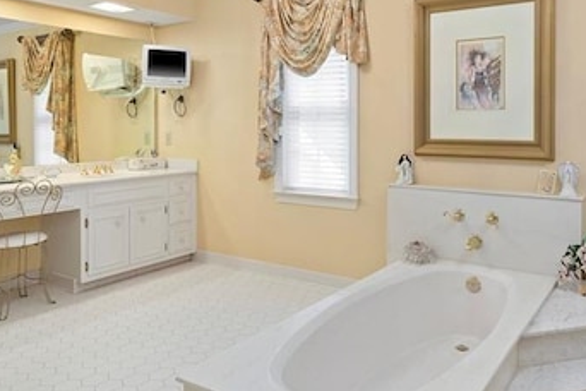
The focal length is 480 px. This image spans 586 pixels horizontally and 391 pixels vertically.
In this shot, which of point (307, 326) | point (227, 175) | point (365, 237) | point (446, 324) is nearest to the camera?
point (307, 326)

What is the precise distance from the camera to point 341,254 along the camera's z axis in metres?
3.99

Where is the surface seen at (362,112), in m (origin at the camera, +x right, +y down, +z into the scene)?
(0.55, -0.65, 3.71)

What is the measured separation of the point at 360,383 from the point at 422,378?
0.35m

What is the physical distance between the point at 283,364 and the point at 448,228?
5.35 feet

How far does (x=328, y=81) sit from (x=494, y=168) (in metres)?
1.53

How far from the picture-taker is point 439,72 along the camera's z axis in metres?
3.25

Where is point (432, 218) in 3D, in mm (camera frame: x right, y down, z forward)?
(996, 160, 3353)

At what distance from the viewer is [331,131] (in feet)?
13.0

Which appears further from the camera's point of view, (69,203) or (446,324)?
(69,203)

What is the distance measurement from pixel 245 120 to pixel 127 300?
1702 mm

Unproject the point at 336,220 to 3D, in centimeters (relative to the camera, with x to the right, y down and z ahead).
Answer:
(38, 19, 398)

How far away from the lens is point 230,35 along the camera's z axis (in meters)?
4.47

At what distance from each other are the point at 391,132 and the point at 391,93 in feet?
0.98

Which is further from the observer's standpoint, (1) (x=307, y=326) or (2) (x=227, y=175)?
(2) (x=227, y=175)

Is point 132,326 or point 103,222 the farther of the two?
point 103,222

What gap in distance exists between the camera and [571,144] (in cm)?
279

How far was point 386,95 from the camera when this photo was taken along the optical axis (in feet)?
11.7

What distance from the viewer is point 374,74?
11.8ft

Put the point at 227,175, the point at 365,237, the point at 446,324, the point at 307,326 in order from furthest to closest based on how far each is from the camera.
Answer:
the point at 227,175 > the point at 365,237 > the point at 446,324 > the point at 307,326

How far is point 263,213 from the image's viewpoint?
446cm

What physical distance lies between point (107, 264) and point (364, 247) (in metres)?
2.10

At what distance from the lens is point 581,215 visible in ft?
9.01
